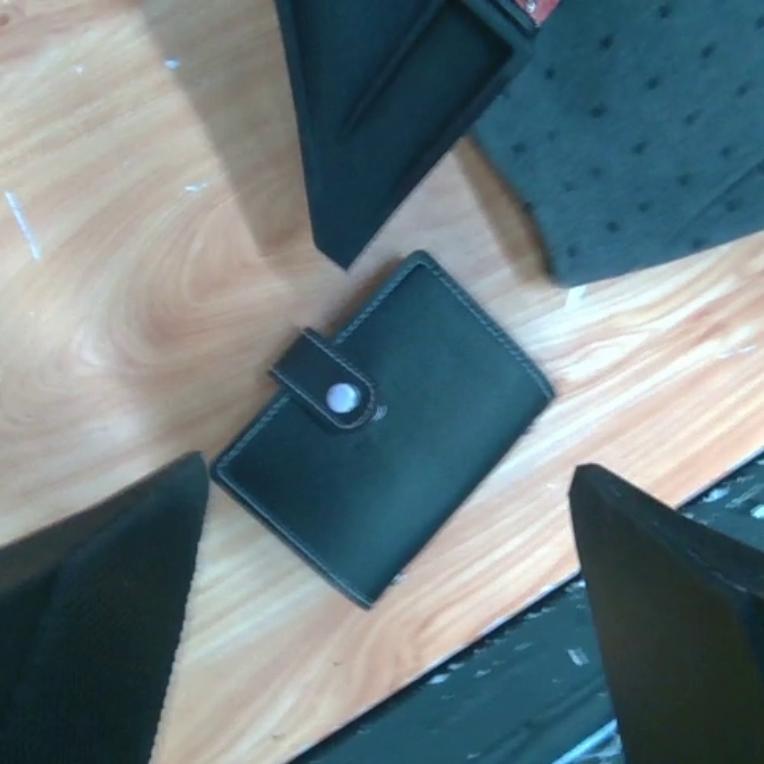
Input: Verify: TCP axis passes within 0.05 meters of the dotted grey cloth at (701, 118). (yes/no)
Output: No.
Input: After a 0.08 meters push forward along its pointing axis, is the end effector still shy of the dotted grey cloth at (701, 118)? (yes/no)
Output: Yes.
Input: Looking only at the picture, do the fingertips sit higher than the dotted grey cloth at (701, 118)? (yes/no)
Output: No.
